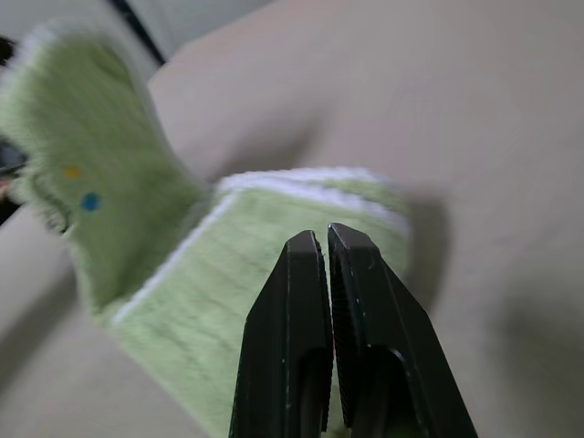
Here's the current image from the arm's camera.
1. Say whether point (115, 259) sits closer to the lens than point (176, 370) does. Return a boolean.
False
2. Which is nearer to the camera, would you say: point (69, 134) or point (172, 174)?
Point (69, 134)
3. what is distance of point (119, 306) to the camera
20.4 cm
4. How far is point (115, 259) to point (69, 134)?
7.4 cm
5. How far away does point (400, 219) sit from the point where this was shot?
14.9 cm
